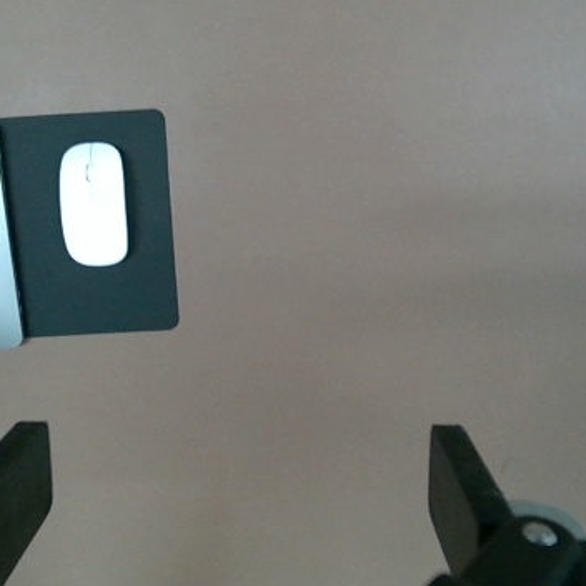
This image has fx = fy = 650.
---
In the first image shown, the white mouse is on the left.
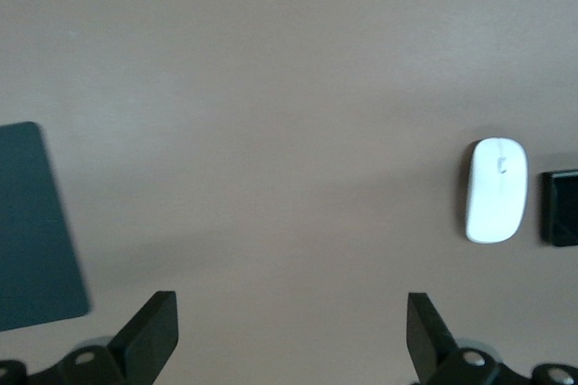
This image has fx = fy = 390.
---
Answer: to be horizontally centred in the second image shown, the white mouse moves left.
